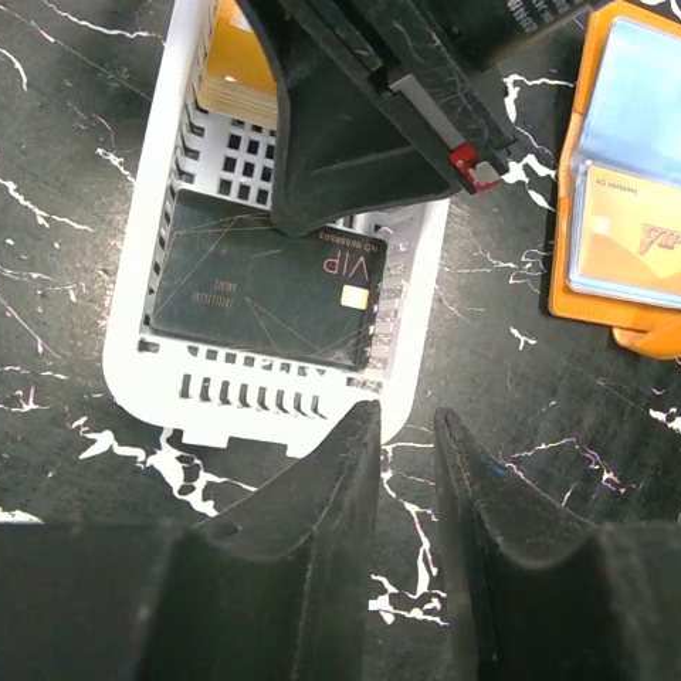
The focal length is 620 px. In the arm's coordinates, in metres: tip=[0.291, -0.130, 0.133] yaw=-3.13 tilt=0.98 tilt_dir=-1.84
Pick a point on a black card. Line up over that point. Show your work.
Black card: at (263, 291)
Where the gripper would land: (308, 401)
Error right in the image ≈ -0.019 m
Error up in the image ≈ 0.043 m
Image right, in the arm's axes = (cos(yaw), sin(yaw)) = (cos(-3.13), sin(-3.13)) = (-1.000, -0.012)
Image up, in the arm's axes = (-sin(yaw), cos(yaw)) = (0.012, -1.000)
Move = error right × image right + error up × image up = -0.019 × (-1.000, -0.012) + 0.043 × (0.012, -1.000) = (0.020, -0.043) m
New position = tip + move = (0.291, -0.130) + (0.020, -0.043) = (0.311, -0.173) m
Distance to move = √(0.020² + (-0.043)²) = 0.047 m
Lined up before moving (within 0.02 m)? 0.047 ≥ 0.02, so no
